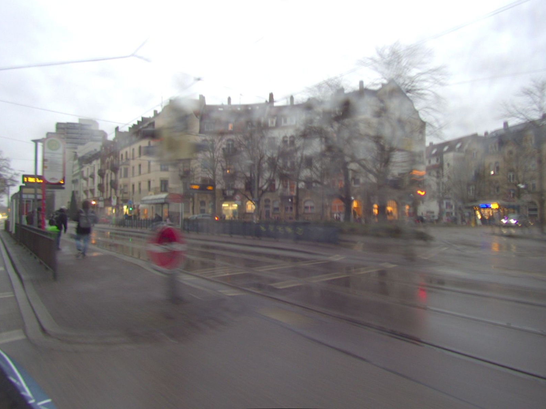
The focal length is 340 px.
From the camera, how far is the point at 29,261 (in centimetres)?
1154

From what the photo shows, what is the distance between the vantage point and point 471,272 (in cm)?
866

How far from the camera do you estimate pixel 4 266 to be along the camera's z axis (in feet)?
37.0

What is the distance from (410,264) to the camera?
33.3 ft

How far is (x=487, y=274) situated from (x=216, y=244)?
12.6 meters

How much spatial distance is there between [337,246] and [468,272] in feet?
17.8

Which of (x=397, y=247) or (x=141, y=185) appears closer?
(x=397, y=247)

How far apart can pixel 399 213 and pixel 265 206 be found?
21.4 meters

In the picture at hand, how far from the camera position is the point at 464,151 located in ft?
240

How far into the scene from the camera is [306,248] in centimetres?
1436

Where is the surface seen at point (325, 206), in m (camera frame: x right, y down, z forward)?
(8.05, 0.22, 52.18)

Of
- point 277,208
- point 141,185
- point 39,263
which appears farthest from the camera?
point 141,185

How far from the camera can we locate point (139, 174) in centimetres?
6529

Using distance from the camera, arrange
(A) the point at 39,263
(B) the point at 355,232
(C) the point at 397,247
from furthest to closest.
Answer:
(B) the point at 355,232, (C) the point at 397,247, (A) the point at 39,263

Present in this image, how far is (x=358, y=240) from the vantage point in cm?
2218

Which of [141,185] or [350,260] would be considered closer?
[350,260]

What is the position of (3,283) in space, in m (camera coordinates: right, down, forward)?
(-6.40, 1.83, 8.39)

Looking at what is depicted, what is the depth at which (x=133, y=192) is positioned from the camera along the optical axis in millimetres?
68080

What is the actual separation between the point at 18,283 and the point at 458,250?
1595 centimetres

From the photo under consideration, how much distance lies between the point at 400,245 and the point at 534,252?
12.0 m

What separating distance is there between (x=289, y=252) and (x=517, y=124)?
2068 centimetres

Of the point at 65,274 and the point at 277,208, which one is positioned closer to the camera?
the point at 65,274

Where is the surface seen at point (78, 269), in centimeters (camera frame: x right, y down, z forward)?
(-530, 171, 953)
